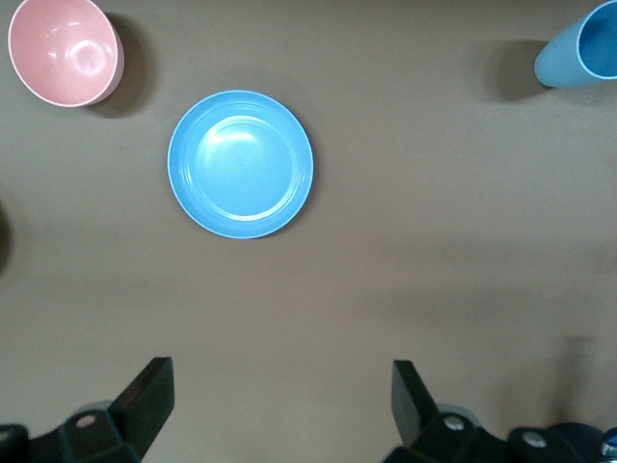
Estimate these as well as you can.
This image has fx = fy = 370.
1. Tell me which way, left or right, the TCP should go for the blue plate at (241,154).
left
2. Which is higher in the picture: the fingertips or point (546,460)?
the fingertips
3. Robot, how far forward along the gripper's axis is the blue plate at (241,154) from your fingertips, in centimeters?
37.6 centimeters
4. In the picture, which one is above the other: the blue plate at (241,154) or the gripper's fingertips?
the blue plate at (241,154)
